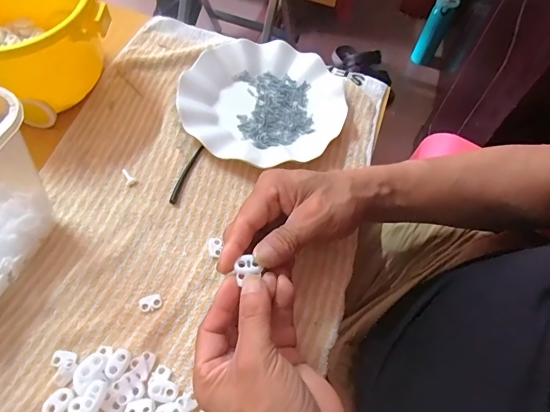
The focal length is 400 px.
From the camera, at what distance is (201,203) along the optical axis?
39.3 centimetres

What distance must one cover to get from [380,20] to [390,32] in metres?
0.058

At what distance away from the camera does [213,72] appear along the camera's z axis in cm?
47.0

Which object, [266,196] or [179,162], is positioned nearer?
[266,196]

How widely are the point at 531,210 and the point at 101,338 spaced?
398 mm

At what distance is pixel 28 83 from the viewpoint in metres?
0.387

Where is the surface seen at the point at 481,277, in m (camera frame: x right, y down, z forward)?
(0.185, 0.064, 0.363)

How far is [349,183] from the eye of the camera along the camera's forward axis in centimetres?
32.4

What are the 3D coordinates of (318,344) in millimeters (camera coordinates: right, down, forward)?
(36, 116, 334)

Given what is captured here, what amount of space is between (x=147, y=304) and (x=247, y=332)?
0.119m

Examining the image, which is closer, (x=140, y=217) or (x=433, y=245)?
(x=140, y=217)

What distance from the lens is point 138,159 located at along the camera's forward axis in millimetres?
414

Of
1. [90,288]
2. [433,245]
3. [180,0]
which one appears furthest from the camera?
[180,0]

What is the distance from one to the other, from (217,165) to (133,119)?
0.115m

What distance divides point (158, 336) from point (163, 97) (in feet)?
0.892

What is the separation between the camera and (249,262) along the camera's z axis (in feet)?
0.976

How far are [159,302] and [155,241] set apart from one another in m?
0.059

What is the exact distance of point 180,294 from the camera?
342 millimetres

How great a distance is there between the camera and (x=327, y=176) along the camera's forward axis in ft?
1.047

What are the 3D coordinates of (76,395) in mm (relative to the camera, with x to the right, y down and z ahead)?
(-148, 142, 295)

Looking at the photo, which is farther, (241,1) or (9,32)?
(241,1)

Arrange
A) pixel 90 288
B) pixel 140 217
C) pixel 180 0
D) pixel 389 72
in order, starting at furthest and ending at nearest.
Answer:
pixel 389 72 → pixel 180 0 → pixel 140 217 → pixel 90 288

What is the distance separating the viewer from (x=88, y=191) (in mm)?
387
